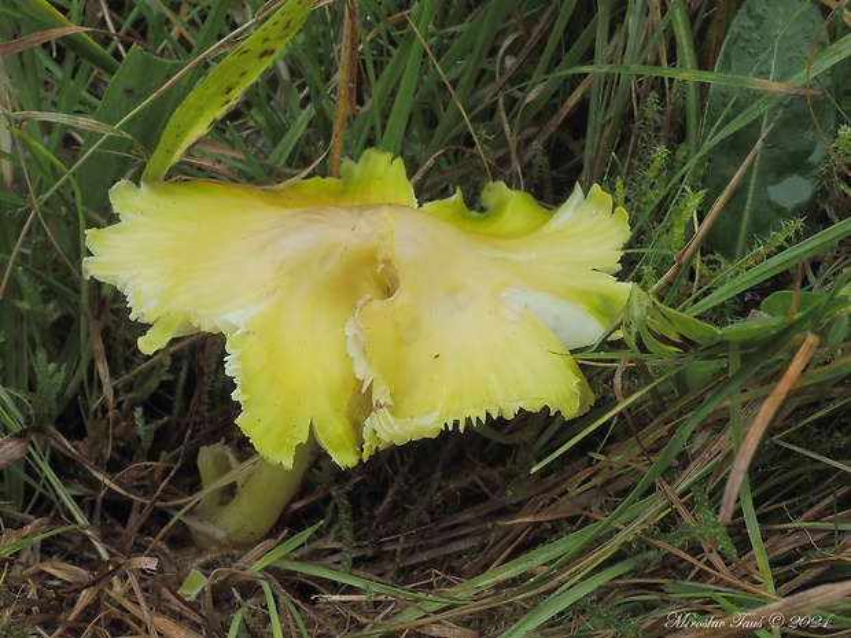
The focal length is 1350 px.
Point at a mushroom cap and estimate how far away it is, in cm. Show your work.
Pixel: (368, 299)
Opposite edges: (84, 270), (615, 316)
Span in pixels = √((615 − 84)² + (316 − 270)²) = 533 px
True span ≈ 7.3 cm
Depth = focal length × true span / span in pixels = 1350 × 7.3 / 533 = 18.5 cm
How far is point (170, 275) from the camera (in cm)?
18.4
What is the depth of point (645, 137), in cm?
22.0
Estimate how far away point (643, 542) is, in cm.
19.3
